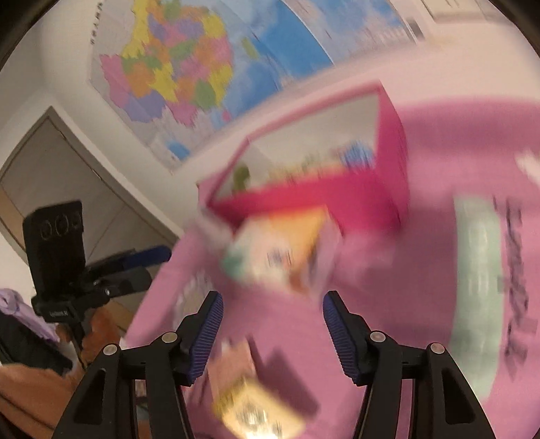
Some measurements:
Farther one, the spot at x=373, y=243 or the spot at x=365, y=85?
spot at x=365, y=85

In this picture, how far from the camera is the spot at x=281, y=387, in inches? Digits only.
6.2

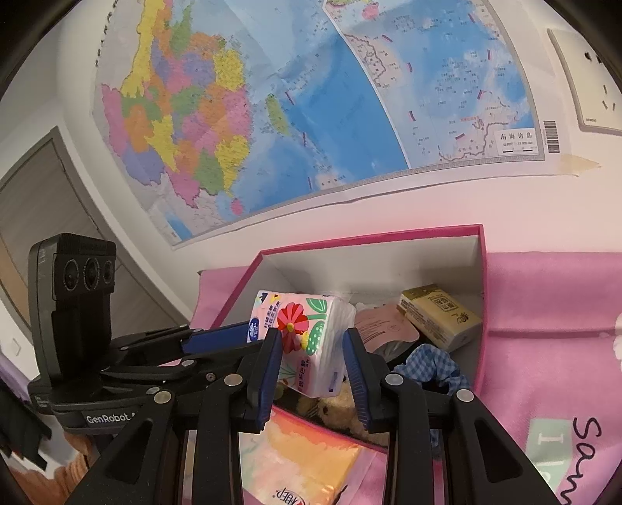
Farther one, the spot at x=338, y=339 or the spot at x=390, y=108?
spot at x=390, y=108

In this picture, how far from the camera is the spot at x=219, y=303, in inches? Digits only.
21.1

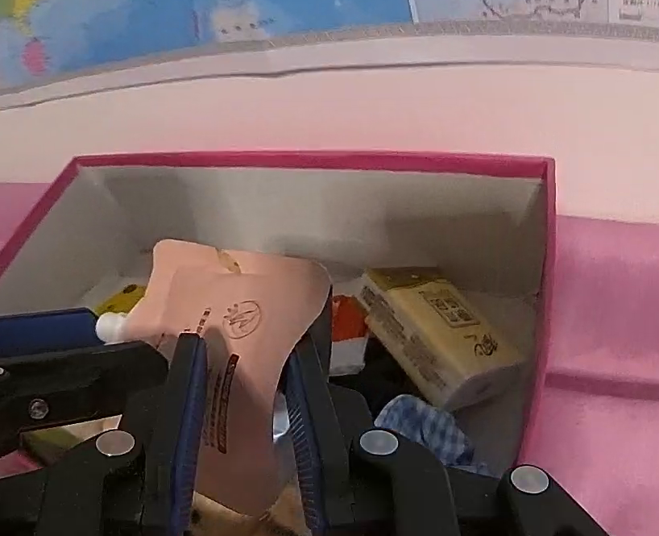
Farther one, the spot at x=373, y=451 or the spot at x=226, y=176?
spot at x=226, y=176

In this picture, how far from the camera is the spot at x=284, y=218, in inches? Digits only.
10.4

